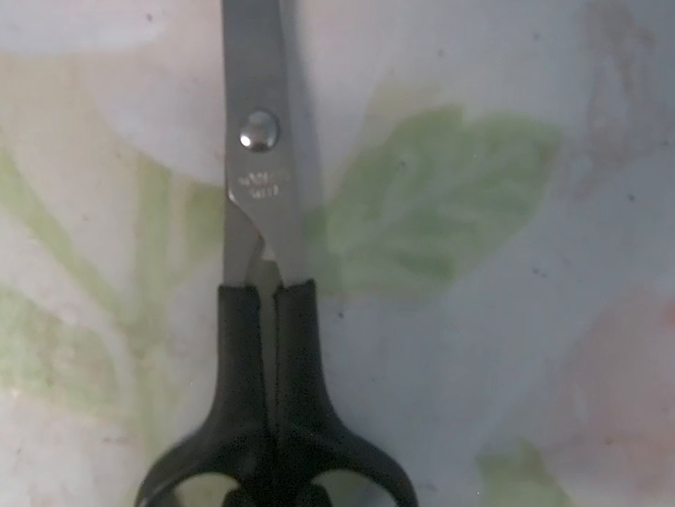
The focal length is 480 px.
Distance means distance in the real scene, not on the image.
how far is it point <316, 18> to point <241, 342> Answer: 53 mm
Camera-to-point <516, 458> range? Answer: 106 mm
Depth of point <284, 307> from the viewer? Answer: 86 mm
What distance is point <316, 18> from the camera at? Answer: 78 mm
